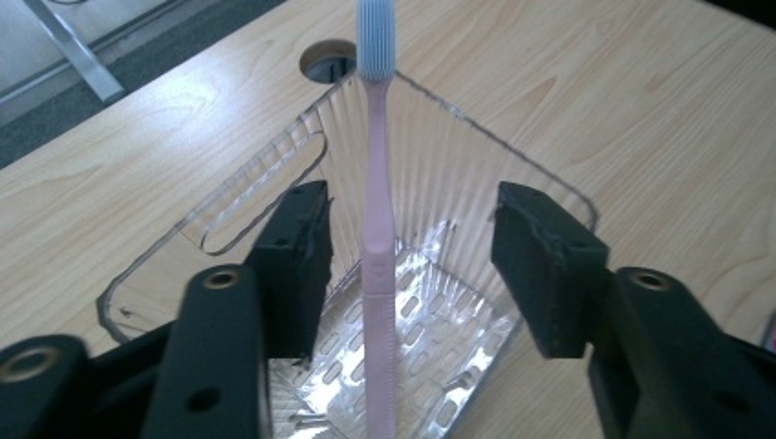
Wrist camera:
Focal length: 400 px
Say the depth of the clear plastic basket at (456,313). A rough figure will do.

approx. 0.21 m

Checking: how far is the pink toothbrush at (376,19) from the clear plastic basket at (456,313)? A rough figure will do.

approx. 0.15 m

